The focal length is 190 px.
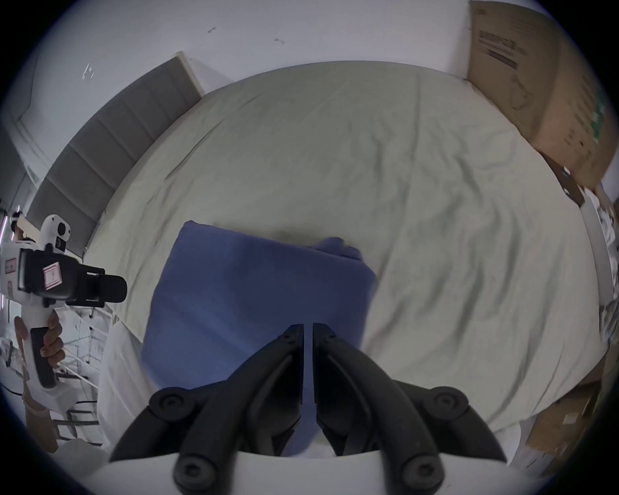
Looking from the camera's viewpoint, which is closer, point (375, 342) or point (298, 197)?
point (375, 342)

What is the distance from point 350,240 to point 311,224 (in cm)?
4.8

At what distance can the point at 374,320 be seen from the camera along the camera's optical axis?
15.6 centimetres

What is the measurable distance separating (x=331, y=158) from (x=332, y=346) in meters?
0.250

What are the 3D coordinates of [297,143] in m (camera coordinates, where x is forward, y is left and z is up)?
(0.289, 0.020, 0.175)

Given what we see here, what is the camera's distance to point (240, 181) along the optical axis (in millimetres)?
273

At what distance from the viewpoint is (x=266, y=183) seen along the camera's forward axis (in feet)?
0.847

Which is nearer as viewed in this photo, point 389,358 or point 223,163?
point 389,358

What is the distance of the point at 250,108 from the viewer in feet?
1.395

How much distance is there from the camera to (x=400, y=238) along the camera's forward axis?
0.611ft

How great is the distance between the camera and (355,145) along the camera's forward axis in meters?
0.262

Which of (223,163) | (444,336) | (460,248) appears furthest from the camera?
(223,163)

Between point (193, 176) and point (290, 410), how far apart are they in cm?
39.9

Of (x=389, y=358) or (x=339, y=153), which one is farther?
(x=339, y=153)

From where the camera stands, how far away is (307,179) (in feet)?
0.810

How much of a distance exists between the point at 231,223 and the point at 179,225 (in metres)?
0.113

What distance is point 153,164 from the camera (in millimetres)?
437

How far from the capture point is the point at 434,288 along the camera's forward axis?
0.515ft

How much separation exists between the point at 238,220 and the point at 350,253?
0.494ft

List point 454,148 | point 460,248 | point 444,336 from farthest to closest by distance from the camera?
point 454,148 → point 460,248 → point 444,336

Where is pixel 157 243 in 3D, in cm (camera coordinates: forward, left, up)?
(25.8, 26.3, 0.8)

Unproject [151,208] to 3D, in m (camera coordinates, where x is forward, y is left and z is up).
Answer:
(0.311, 0.343, 0.086)

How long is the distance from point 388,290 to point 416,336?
5.2 cm
